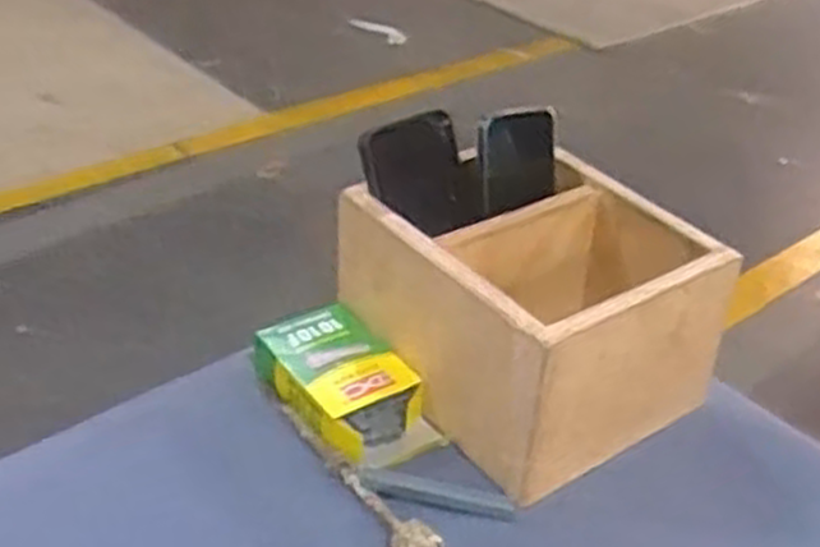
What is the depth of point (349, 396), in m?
0.696
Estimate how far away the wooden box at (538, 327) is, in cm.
74.0
